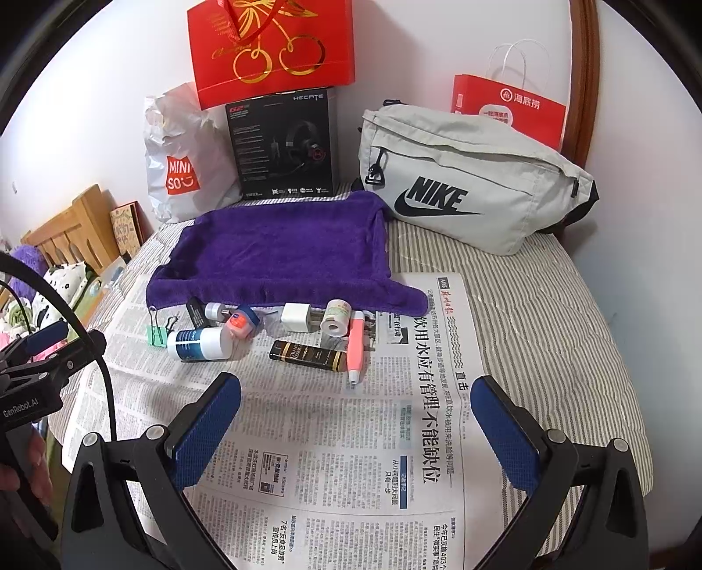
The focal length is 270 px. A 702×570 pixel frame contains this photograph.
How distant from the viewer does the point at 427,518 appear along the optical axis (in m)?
0.164

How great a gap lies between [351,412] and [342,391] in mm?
25

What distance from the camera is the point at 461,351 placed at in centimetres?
27.7

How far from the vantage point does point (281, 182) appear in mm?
522

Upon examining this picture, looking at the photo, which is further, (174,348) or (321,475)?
(174,348)

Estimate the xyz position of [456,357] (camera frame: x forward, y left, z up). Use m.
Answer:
(0.272, -0.108, -0.063)

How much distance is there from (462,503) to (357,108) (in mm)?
663

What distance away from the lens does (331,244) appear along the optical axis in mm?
411

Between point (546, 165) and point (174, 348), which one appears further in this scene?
point (546, 165)

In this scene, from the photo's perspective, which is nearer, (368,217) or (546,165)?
(546,165)

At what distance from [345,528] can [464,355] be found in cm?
21.0

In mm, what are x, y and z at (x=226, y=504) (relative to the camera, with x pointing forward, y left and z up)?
(167, 116, -182)

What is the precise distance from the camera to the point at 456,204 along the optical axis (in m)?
0.376

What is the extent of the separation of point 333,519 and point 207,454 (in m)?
0.165

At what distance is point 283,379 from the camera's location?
10.28 inches

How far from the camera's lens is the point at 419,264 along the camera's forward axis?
1.255 ft

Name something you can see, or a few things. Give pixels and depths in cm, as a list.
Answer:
- tape roll (336, 318): 28.2 cm
- purple towel (280, 250): 40.8 cm
- black headset box (283, 145): 46.0 cm
- striped bedcover (549, 334): 28.6 cm
- dark gold-banded tube (307, 350): 27.6 cm
- pink jar (239, 327): 28.8 cm

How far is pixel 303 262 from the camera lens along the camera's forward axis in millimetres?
385
